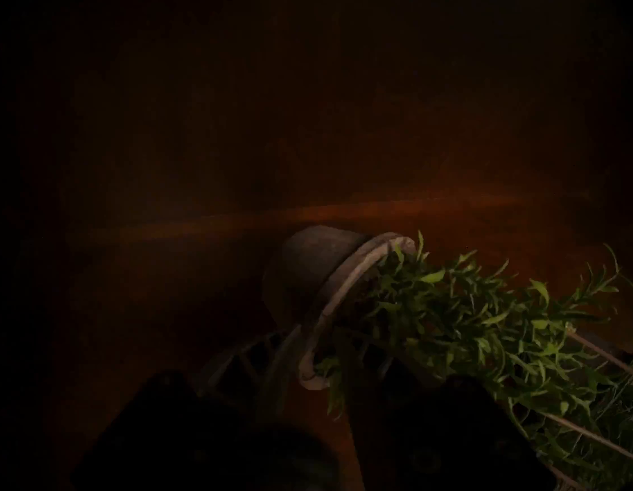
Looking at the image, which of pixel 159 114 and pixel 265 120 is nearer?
pixel 159 114

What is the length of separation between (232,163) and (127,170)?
0.239 feet

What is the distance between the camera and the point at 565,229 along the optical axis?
365 mm

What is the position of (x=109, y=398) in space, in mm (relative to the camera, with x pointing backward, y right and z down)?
(-140, -124, 91)

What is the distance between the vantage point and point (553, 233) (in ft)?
1.14

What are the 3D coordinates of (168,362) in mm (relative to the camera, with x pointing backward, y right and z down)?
(-161, -93, 73)

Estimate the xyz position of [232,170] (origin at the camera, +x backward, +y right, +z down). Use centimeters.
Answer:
(-20.4, -6.3, -5.7)

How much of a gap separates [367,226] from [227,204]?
0.13 meters

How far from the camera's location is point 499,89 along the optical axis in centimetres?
21.2

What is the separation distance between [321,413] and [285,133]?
0.621ft

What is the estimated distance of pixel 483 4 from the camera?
146 millimetres

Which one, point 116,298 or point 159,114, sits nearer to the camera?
point 159,114

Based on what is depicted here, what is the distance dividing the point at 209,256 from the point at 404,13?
0.21 m

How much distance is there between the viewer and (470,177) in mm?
304

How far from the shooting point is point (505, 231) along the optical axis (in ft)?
1.05

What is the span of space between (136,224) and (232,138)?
11.0 cm

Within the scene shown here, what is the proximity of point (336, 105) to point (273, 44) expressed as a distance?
60 millimetres

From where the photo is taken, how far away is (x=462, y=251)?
27.9cm

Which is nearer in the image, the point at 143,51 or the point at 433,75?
the point at 143,51

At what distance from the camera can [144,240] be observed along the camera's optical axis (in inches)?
8.23

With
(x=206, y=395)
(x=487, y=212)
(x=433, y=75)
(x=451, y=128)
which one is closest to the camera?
(x=206, y=395)

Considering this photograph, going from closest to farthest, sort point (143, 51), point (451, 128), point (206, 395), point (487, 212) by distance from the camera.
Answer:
point (206, 395) < point (143, 51) < point (451, 128) < point (487, 212)

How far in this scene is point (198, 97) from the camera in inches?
6.07
